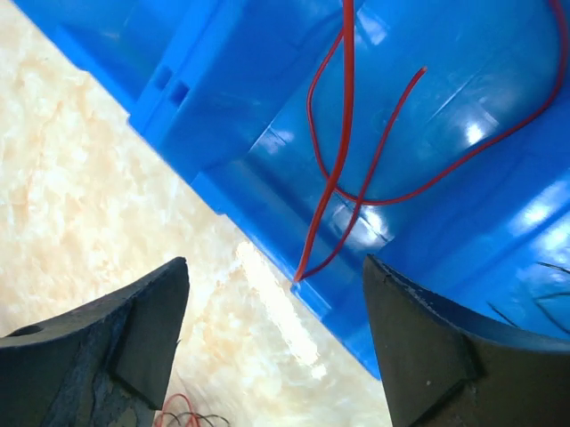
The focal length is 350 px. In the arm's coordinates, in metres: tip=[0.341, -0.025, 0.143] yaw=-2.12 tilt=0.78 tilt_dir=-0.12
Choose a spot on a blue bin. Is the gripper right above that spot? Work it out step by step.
Blue bin: pixel (210, 76)
Going straight down, the gripper lands at: (340, 216)
Error right in the image ≈ -0.041 m
Error up in the image ≈ 0.082 m
Image right, in the arm's axes = (cos(yaw), sin(yaw)) = (cos(-2.12), sin(-2.12)) = (-0.522, -0.853)
Image up, in the arm's axes = (-sin(yaw), cos(yaw)) = (0.853, -0.522)
Move = error right * image right + error up * image up = -0.041 * (-0.522, -0.853) + 0.082 * (0.853, -0.522) = (0.091, -0.008) m
Target = tip + move = (0.341, -0.025) + (0.091, -0.008) = (0.432, -0.033) m
Length of the move = sqrt(0.091^2 + (-0.008)^2) = 0.091 m
Lined up (within 0.02 m)? 0.091 >= 0.02, so no
